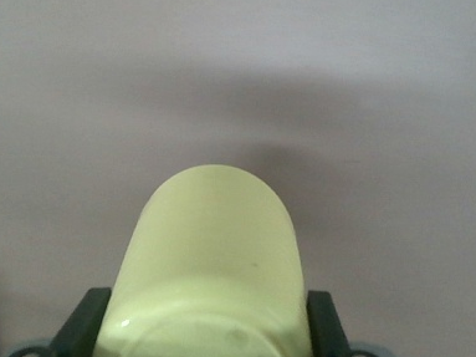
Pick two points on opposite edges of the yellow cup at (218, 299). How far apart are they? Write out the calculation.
Real span: about 5.5 cm
Opposite edges: (111, 299), (305, 299)
Apparent span = 305 - 111 = 194 px
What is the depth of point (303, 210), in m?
0.346
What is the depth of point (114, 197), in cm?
36.1
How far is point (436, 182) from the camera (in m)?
0.332
